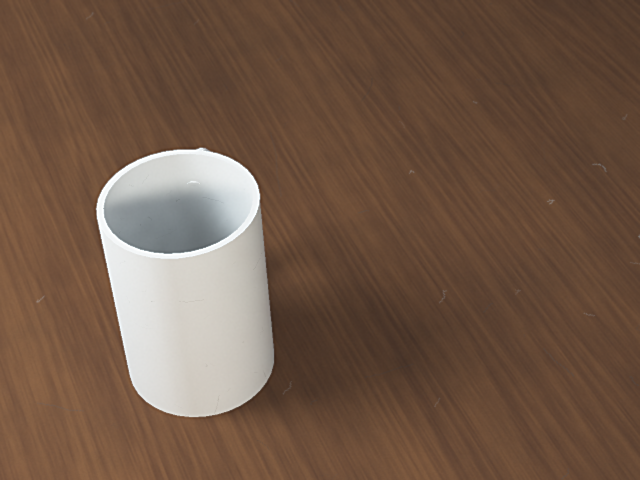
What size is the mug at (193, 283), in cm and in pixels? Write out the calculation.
True size ≈ 13.3 cm
Endpoints: (167, 152), (219, 413)
Size in pixels = √((219 - 167)² + (413 - 152)²) = 266 px
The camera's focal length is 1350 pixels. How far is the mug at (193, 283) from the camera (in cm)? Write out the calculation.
Depth = focal length × true size / size in pixels = 1350 × 13.3 / 266 = 67.5 cm
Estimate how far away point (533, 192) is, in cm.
78.6
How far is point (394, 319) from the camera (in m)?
0.716
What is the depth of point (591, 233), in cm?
75.9
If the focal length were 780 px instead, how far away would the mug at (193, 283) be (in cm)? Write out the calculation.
Depth = focal length × true size / size in pixels = 780 × 13.3 / 266 = 39.0 cm
